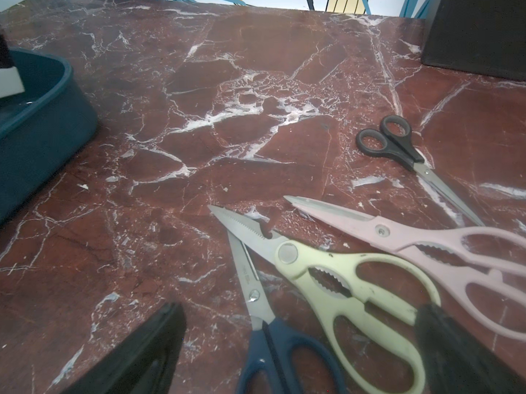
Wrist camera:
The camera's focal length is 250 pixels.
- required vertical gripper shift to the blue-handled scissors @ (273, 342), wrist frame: down by 7.9 centimetres
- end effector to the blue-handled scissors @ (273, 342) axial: 3.7 centimetres
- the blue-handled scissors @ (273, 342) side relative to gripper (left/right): left
